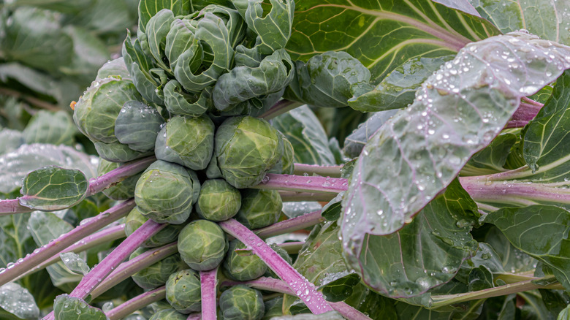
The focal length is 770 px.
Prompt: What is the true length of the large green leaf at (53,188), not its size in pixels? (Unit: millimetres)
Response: 46 millimetres

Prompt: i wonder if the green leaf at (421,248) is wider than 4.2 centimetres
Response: Yes

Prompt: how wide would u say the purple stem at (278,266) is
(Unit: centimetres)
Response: 0.9 centimetres

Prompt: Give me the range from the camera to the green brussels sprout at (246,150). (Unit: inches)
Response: 19.1 inches

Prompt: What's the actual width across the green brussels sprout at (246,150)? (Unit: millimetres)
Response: 43 millimetres

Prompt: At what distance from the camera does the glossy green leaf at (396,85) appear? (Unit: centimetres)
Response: 47.4 centimetres

